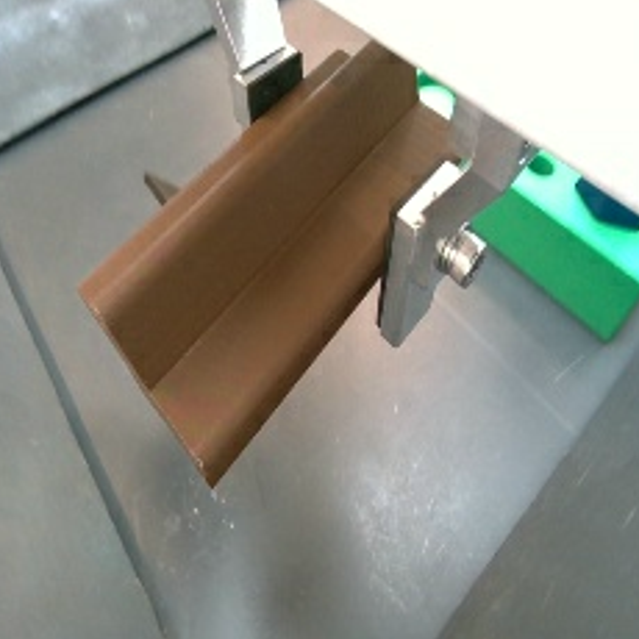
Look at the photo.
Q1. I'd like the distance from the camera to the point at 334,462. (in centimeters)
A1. 27.7 cm.

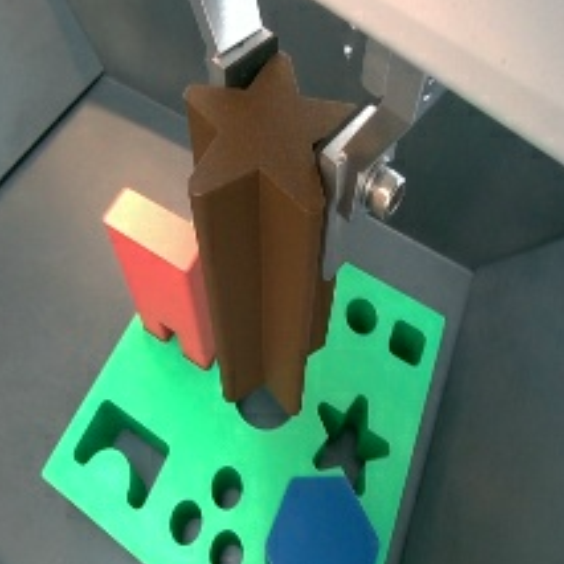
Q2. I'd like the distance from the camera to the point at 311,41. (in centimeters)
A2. 40.5 cm.

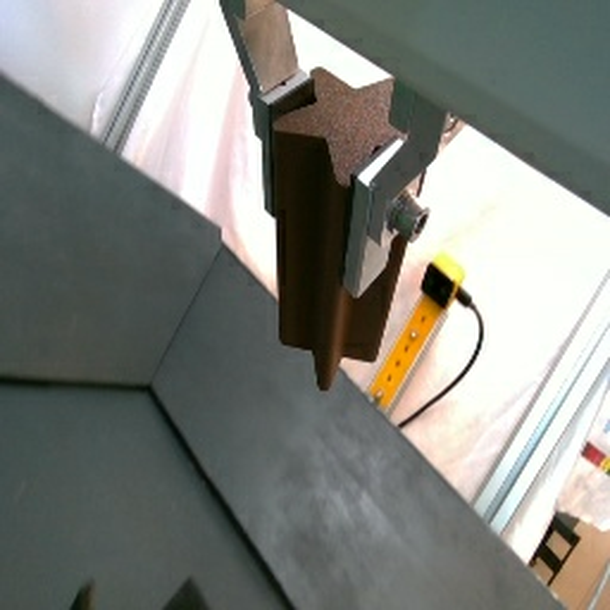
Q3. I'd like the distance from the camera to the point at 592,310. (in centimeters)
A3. 45.4 cm.

